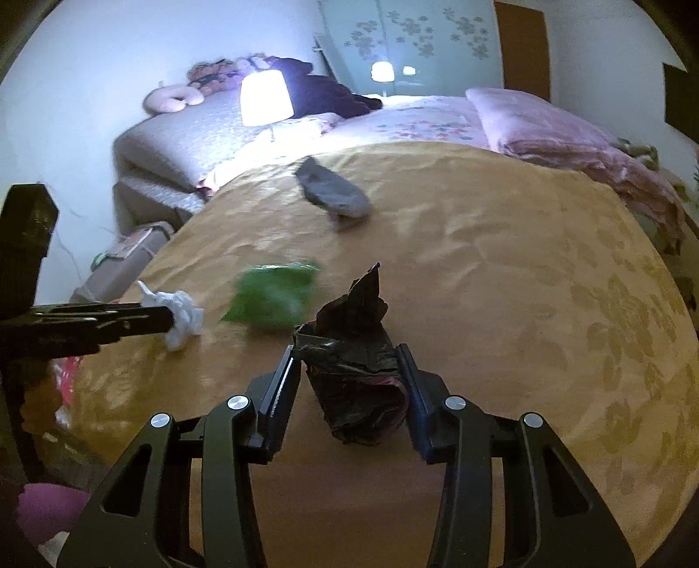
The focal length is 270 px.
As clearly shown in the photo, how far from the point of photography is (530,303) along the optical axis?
0.147m

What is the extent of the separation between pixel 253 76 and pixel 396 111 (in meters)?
0.960

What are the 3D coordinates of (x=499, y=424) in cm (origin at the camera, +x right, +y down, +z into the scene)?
(4.8, 4.4, 6.8)

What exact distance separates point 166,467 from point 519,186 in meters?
0.354

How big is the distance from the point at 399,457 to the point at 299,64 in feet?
6.008

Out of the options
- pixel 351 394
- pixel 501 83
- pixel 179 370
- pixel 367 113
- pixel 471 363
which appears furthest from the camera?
pixel 501 83

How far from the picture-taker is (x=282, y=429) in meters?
0.078

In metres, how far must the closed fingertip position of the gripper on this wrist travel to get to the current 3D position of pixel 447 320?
0.064

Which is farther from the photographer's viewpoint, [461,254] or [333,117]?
[333,117]

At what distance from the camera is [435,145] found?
1.271 ft

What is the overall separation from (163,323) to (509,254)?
25.7cm

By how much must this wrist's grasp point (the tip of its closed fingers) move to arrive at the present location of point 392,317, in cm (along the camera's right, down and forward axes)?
(2.5, -1.8, 3.1)

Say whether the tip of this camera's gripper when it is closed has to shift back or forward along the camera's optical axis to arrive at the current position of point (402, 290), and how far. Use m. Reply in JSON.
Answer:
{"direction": "forward", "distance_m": 0.044}

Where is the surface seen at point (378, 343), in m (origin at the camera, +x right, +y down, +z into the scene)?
(0.013, 0.023, 0.109)

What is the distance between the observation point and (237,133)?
1.085 metres

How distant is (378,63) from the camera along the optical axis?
5.700 feet

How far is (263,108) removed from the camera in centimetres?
71.2

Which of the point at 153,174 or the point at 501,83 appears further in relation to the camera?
the point at 501,83

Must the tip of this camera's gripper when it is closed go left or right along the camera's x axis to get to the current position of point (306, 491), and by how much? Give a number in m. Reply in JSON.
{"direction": "left", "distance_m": 0.021}

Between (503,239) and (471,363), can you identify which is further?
(503,239)

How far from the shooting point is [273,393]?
0.264 ft

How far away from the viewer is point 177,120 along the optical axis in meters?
0.886

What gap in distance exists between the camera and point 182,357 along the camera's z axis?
16.0cm

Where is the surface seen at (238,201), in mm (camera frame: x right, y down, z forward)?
(-142, -112, 317)

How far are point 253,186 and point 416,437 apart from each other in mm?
361

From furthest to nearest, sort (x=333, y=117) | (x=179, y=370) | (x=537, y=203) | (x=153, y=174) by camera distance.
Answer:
(x=333, y=117) > (x=153, y=174) > (x=537, y=203) > (x=179, y=370)

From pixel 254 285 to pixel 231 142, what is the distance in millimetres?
1220
